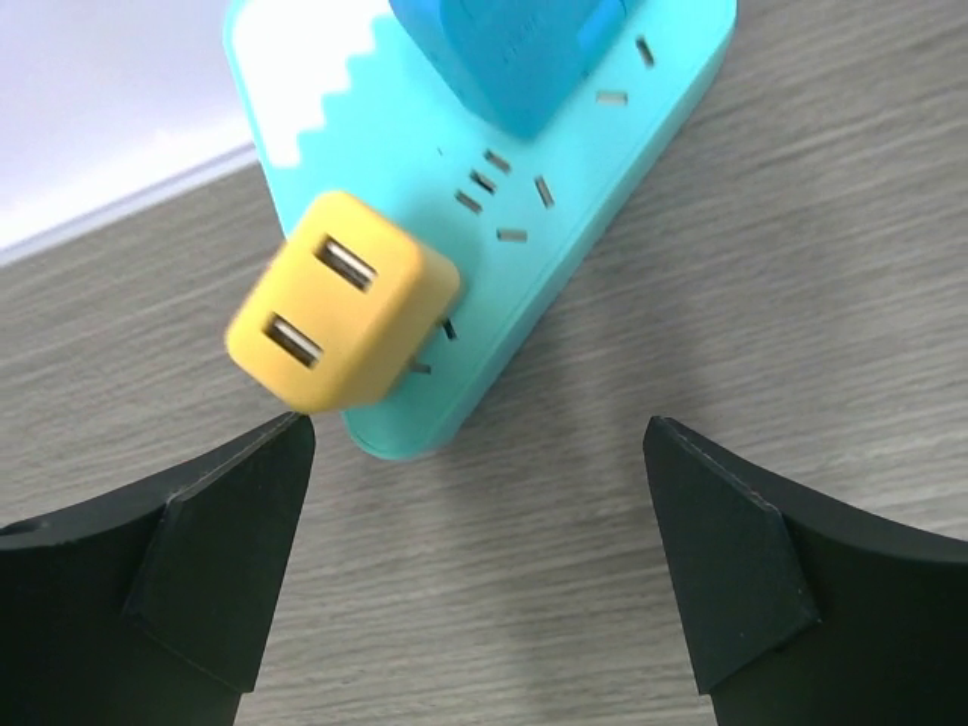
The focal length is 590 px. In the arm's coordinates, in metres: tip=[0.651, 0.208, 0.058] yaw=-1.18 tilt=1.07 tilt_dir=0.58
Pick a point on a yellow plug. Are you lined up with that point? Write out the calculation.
Yellow plug: at (351, 298)
Spot straight below the gripper: (507, 438)
Gap right in the image ~ -0.006 m
Gap up in the image ~ 0.023 m
Image right, in the arm's axes = (cos(yaw), sin(yaw)) = (cos(-1.18), sin(-1.18)) = (0.381, -0.925)
Image up, in the arm's axes = (-sin(yaw), cos(yaw)) = (0.925, 0.381)
Move = gap right * image right + gap up * image up = -0.006 * (0.381, -0.925) + 0.023 * (0.925, 0.381) = (0.019, 0.014) m
Goal = tip + move = (0.651, 0.208) + (0.019, 0.014) = (0.670, 0.222) m
Distance to move = sqrt(0.019**2 + 0.014**2) = 0.024 m
Lined up (within 0.02 m)? 0.024 >= 0.02, so no
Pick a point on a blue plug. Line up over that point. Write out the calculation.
Blue plug: at (511, 56)
Spot straight below the gripper: (507, 438)
Gap right in the image ~ 0.022 m
Gap up in the image ~ 0.072 m
Image right, in the arm's axes = (cos(yaw), sin(yaw)) = (cos(-1.18), sin(-1.18)) = (0.381, -0.925)
Image up, in the arm's axes = (-sin(yaw), cos(yaw)) = (0.925, 0.381)
Move = gap right * image right + gap up * image up = 0.022 * (0.381, -0.925) + 0.072 * (0.925, 0.381) = (0.075, 0.007) m
Goal = tip + move = (0.651, 0.208) + (0.075, 0.007) = (0.726, 0.215) m
Distance to move = sqrt(0.075**2 + 0.007**2) = 0.075 m
Lined up before moving (within 0.02 m)? 0.075 >= 0.02, so no
